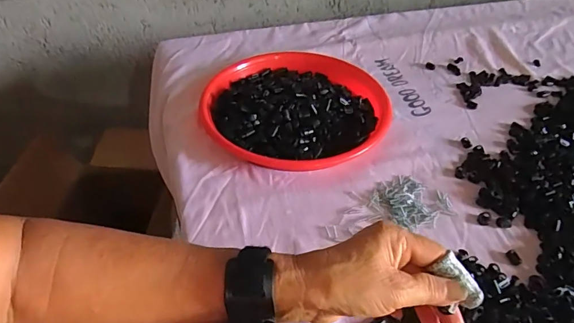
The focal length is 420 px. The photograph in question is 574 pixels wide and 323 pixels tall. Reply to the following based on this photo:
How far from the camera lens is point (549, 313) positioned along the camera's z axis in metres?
0.376

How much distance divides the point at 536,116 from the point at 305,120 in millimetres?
335

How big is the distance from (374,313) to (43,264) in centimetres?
23.9

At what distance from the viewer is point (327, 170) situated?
51.6 cm

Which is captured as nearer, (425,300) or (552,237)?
(425,300)

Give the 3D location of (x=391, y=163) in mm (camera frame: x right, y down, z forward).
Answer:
(131, 3, 525)

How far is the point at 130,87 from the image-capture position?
39.03 inches

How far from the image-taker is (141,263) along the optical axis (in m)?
0.298

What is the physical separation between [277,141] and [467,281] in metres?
0.275

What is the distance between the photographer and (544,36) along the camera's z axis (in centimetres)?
77.4

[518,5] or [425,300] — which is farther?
[518,5]

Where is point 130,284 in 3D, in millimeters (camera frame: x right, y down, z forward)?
(-113, 89, 295)

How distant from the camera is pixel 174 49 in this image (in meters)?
0.708

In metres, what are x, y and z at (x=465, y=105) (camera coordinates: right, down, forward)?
(0.261, -0.081, 0.617)

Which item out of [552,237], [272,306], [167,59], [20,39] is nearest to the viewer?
[272,306]

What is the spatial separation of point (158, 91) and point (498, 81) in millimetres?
524

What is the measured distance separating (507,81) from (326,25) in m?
0.325

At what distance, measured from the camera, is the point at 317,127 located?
0.535 metres

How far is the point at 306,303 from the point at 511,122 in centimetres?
44.9

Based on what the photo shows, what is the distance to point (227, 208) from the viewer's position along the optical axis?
0.469 m

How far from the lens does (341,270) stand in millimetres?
289

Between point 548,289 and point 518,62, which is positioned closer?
point 548,289

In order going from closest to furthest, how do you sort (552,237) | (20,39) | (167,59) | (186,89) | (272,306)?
1. (272,306)
2. (552,237)
3. (186,89)
4. (167,59)
5. (20,39)
